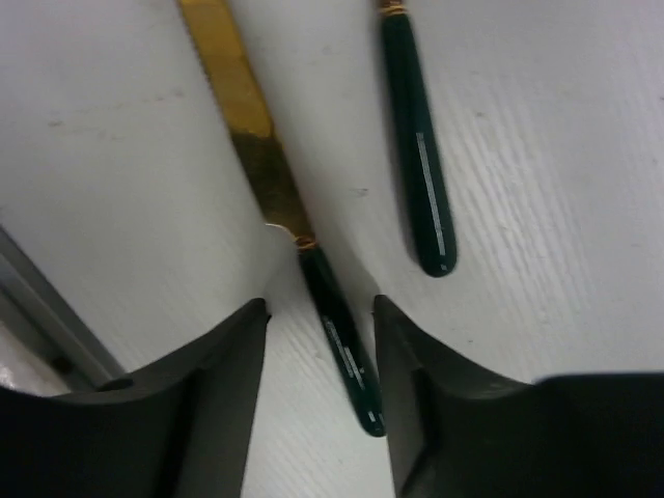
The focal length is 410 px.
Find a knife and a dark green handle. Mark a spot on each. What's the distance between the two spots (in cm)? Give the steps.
Knife: at (209, 18), depth ≈ 11.9 cm
Dark green handle: at (430, 215), depth ≈ 13.3 cm
Offset in the image plane ≈ 8.8 cm
Depth offset = 13.3 - 11.9 = 1.4 cm
Straight-line distance = √(offset in the image plane² + depth offset²) = √(8.8² + 1.4²) = 8.9 cm
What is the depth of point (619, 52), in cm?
12.2
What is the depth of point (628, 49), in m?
0.122
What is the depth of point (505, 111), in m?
0.128
